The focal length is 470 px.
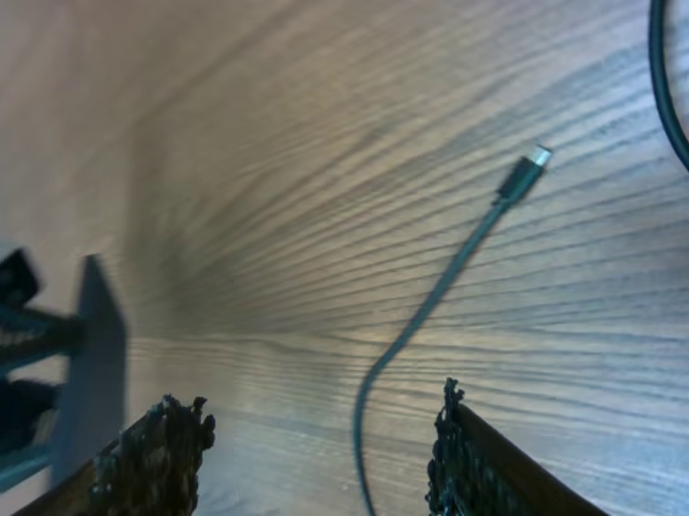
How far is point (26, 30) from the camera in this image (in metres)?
0.52

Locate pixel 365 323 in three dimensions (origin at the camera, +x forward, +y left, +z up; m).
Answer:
(0.301, -0.013, -0.042)

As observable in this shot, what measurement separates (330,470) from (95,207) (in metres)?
0.39

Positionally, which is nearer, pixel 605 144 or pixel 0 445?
pixel 605 144

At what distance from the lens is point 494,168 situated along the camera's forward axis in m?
0.23

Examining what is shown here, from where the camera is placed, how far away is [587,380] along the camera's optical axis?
224 millimetres

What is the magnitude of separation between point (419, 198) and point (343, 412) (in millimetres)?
165

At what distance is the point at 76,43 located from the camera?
473mm

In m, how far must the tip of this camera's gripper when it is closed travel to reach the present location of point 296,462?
0.32

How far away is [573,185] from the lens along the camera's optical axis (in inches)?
8.28

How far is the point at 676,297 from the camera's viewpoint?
19.5cm

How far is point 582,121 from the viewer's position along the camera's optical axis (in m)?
0.20

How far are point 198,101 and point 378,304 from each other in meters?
0.22

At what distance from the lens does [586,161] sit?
0.20 m

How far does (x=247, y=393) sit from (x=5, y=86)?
583 mm

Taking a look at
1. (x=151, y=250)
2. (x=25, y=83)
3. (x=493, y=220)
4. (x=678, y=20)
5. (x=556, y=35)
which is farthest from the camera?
(x=25, y=83)

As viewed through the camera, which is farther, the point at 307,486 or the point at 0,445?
the point at 307,486

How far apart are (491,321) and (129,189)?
1.243 feet

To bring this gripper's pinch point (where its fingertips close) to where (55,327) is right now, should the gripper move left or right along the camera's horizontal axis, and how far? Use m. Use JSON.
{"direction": "left", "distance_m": 0.138}

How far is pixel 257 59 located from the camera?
0.31 meters

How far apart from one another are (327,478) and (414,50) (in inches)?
11.96

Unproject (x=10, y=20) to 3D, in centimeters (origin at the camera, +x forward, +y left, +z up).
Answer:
(50.0, 37.6, 26.8)

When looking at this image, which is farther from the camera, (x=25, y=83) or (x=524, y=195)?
(x=25, y=83)

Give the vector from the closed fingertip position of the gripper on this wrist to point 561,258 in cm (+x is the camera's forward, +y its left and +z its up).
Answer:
(12.5, -10.5, 3.4)

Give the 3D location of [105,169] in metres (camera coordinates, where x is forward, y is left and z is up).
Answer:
(0.487, 0.258, 0.095)

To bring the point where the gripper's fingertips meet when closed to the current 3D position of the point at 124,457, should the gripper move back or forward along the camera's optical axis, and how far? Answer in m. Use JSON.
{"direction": "back", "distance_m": 0.029}

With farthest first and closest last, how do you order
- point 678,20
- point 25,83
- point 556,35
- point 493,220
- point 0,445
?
point 25,83 → point 0,445 → point 493,220 → point 556,35 → point 678,20
